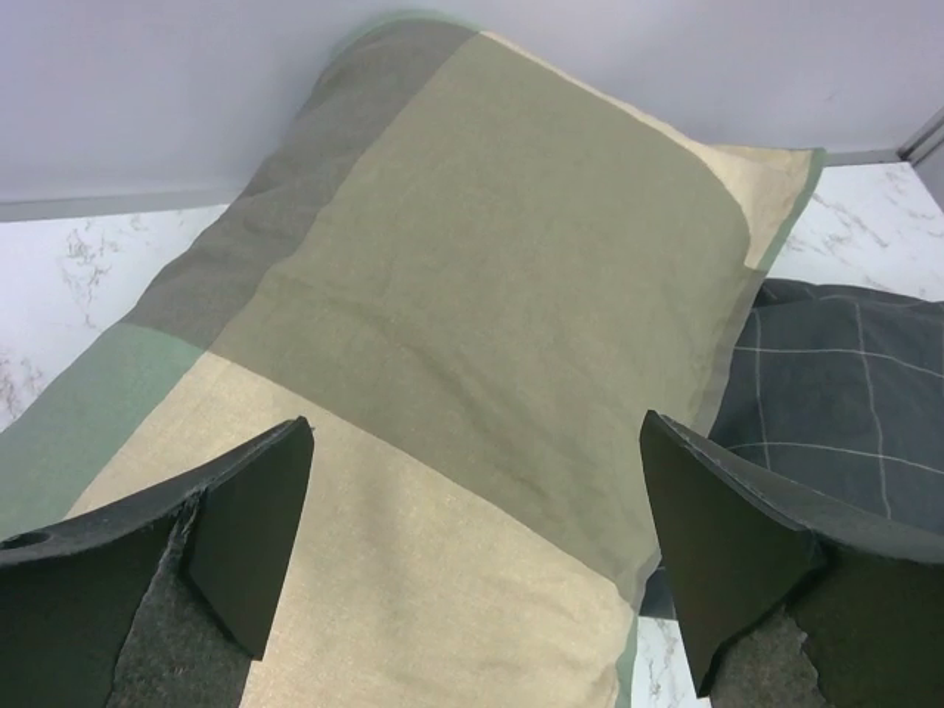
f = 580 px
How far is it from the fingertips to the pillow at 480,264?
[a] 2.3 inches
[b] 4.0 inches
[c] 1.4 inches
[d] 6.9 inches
d
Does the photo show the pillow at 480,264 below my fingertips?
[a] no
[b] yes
a
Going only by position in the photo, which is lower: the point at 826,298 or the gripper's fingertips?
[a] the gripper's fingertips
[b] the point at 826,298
a
